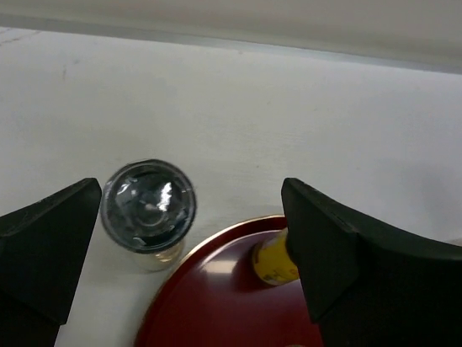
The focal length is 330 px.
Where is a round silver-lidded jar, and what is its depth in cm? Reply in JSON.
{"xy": [149, 201], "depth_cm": 21.3}
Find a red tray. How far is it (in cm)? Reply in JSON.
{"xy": [212, 302], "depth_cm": 30.8}
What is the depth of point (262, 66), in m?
0.44
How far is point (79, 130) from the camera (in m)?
0.37
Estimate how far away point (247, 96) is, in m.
0.42
